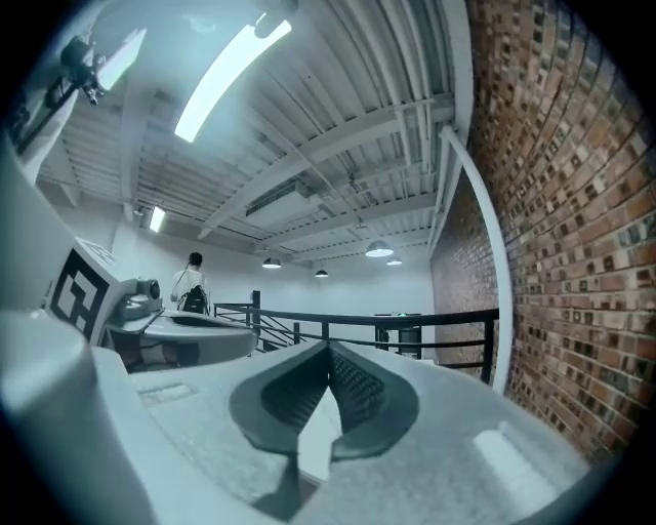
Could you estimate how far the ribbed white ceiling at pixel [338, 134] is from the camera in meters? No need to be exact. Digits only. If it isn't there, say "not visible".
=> 1.4
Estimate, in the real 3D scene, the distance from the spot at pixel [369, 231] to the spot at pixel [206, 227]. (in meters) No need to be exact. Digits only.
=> 4.5
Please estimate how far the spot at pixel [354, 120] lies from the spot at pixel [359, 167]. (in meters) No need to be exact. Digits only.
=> 0.8
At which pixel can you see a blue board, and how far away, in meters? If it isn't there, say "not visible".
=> not visible
